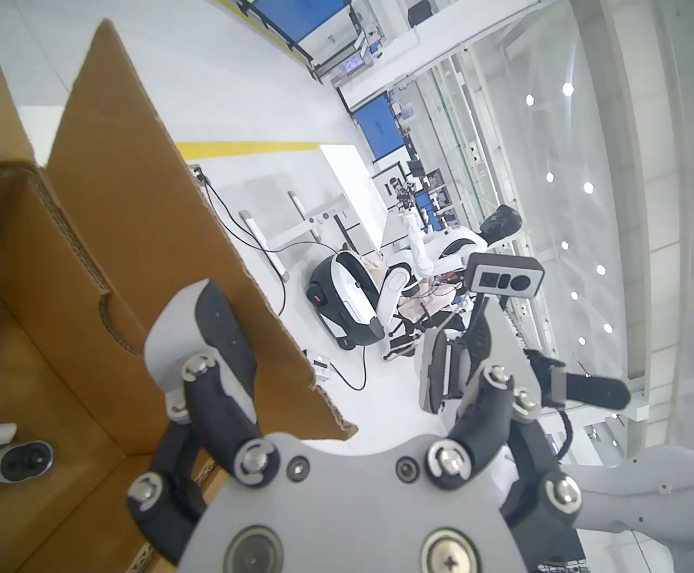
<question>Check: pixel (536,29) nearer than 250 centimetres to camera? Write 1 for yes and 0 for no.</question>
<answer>0</answer>
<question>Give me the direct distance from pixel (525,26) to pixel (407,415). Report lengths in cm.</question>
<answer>857</answer>
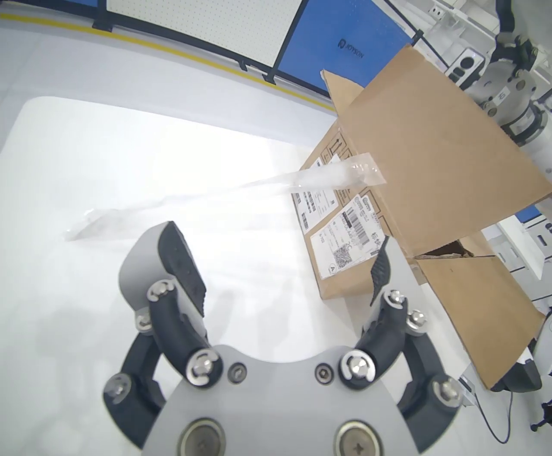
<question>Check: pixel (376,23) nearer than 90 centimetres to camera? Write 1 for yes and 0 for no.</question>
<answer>0</answer>
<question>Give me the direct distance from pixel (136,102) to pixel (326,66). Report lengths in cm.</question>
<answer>212</answer>
